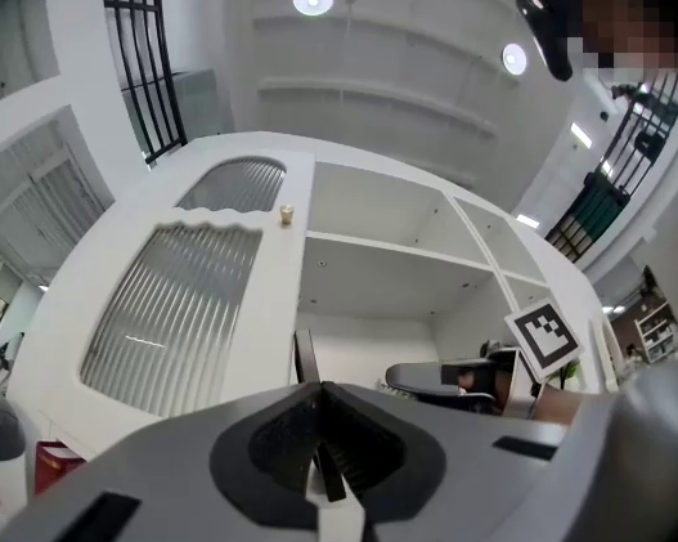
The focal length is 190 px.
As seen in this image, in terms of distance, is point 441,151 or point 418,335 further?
point 441,151

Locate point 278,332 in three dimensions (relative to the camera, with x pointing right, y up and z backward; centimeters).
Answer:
(-5.7, -5.9, -17.2)

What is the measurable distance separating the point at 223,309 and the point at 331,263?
7.70 inches

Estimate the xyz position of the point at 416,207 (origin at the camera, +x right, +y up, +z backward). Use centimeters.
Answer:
(24.3, 20.0, -59.2)

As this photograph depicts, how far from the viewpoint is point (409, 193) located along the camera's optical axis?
55.8 cm

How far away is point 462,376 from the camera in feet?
0.481

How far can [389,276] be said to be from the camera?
0.362m

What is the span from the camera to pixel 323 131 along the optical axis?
308.2cm

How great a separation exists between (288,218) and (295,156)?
0.284m

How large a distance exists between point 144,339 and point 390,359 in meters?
0.464

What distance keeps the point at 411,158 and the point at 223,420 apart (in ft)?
16.339

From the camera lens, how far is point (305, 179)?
1.227 ft

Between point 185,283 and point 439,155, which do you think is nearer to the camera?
point 185,283

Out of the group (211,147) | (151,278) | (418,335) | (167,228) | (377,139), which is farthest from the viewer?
(377,139)

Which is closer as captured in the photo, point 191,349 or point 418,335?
point 191,349

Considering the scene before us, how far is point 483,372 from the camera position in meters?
0.141

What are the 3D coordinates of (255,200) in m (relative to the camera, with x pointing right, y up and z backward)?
(-0.139, 0.123, -0.303)

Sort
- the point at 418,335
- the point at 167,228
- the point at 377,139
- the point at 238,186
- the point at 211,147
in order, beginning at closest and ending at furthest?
1. the point at 167,228
2. the point at 238,186
3. the point at 418,335
4. the point at 211,147
5. the point at 377,139

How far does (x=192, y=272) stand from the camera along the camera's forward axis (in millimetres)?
194

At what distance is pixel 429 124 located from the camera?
3353mm

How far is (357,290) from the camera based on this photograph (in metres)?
0.396

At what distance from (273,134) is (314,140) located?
0.474m

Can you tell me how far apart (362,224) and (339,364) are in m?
0.436
